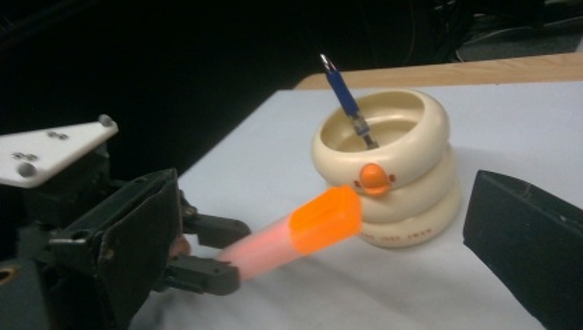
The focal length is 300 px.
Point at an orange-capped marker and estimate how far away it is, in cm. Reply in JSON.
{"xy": [325, 222], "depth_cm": 14.1}
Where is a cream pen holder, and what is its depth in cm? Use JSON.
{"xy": [399, 175], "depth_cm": 19.0}
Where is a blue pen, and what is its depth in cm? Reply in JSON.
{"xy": [348, 105], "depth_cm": 24.6}
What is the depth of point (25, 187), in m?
0.155
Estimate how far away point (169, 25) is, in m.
0.978
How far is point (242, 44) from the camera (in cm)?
117.8
